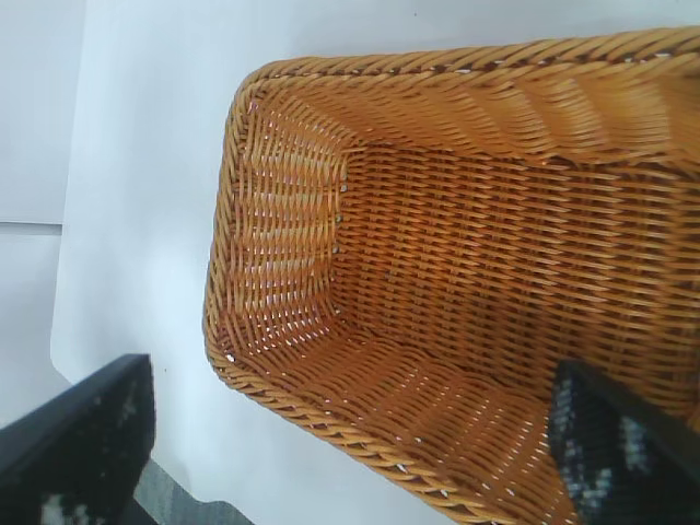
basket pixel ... (286, 219)
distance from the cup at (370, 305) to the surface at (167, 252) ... Cup not visible
